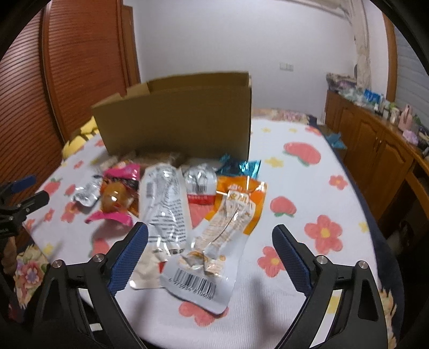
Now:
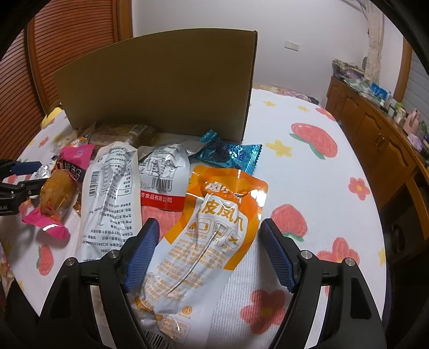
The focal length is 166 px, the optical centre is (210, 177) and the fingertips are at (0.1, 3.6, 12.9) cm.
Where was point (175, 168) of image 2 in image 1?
[207, 178]
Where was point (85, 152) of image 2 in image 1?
[133, 171]
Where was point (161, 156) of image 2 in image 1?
[196, 171]
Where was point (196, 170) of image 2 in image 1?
[220, 179]
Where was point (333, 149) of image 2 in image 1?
[317, 158]
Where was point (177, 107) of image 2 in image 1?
[201, 138]
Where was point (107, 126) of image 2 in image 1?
[147, 152]
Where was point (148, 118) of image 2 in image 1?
[178, 147]
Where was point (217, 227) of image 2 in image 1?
[237, 206]
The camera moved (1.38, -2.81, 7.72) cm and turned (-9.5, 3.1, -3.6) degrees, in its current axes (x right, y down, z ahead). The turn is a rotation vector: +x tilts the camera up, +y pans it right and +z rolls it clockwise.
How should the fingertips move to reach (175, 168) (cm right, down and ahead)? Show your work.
In image 1: (207, 178)
Lens distortion: small
With the camera's turn undone = (207, 178) rotated by (9.5, -3.1, 3.6) degrees = (199, 150)
Shift in x = 199 - 175 = 24 px
Pixels from centre = 199 - 210 = -11 px
Depth = (focal length * move right - pixels from centre * move ahead) / shift = (166 * 1.38 - (-11) * 7.72) / 24 = (229.08 - (-84.92)) / 24 = 314 / 24 = 13.1 cm
Right of the camera = (x - centre x) * depth / focal length = (175 - 210) * 13.1 / 166 = -2.8 cm
Down from the camera = (y - centre y) * depth / focal length = (168 - 177) * 13.1 / 166 = -0.7 cm
From the fingertips = (right, down, depth) - fingertips = (-2.8, -0.7, 13.1) - (0.1, 3.6, 12.9) = (-2.9, -4.3, 0.2) cm
Would closing now pinch that exact spot? no
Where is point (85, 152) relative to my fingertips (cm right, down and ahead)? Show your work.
In image 1: (133, 171)
Lens distortion: too large to triangulate
Depth by eye ≈ 13.8 cm
Right of the camera ≈ -13.3 cm
Down from the camera ≈ -2.7 cm
From the fingertips = (right, down, depth) - fingertips = (-13.3, -2.7, 13.8) - (0.1, 3.6, 12.9) = (-13.4, -6.3, 0.9) cm
Would closing now pinch that exact spot? no
